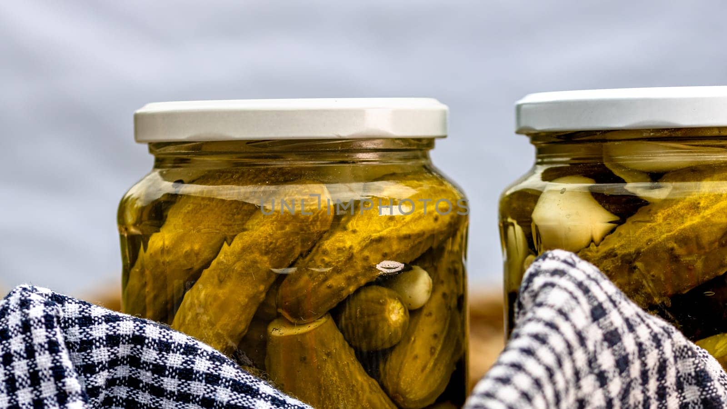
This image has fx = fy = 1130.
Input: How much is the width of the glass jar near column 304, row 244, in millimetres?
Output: ~101 millimetres
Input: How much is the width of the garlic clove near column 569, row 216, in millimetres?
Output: ~20 millimetres
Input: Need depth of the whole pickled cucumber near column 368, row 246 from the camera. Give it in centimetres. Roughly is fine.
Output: ~30 centimetres
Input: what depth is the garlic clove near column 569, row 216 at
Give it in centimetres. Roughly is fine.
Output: ~30 centimetres
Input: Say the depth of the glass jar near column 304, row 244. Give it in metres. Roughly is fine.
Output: ~0.30 metres
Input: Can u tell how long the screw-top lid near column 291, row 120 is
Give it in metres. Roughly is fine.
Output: ~0.08 metres
